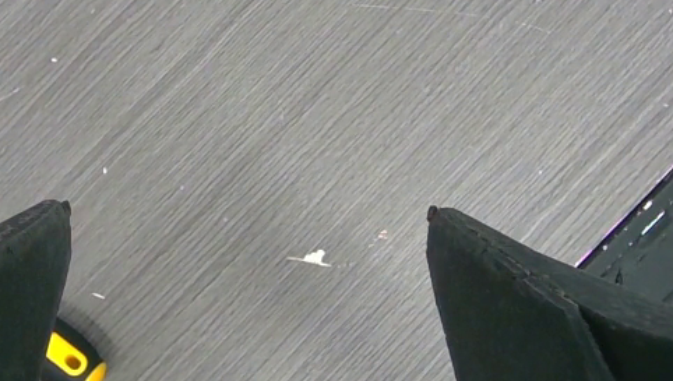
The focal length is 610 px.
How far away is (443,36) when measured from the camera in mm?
341

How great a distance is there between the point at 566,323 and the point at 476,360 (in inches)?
1.48

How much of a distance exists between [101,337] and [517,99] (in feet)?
0.863

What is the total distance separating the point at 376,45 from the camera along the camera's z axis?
339 millimetres

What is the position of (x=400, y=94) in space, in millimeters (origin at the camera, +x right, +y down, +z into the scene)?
(34, -54, 339)

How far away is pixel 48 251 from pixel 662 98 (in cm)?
32.9

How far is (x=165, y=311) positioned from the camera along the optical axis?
328 mm

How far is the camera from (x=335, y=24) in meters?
0.339

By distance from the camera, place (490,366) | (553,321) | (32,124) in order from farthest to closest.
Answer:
(32,124), (490,366), (553,321)

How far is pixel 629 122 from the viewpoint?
1.131ft

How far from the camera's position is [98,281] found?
1.070 ft

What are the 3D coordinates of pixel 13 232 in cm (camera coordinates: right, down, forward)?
(-6.3, 0.8, 11.1)

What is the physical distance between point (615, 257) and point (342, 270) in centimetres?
14.2

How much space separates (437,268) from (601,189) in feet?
0.756

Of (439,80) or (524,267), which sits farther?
(439,80)

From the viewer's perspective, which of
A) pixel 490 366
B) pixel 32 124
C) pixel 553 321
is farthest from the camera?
pixel 32 124

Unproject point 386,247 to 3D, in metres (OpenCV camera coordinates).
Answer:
(0.025, 0.030, 0.335)

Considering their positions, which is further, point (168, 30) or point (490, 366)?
point (168, 30)

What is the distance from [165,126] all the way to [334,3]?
4.68 inches

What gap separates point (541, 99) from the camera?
34.3 centimetres

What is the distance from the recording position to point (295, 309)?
1.087 ft

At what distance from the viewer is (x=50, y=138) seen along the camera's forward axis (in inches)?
12.89

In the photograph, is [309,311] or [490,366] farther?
[309,311]
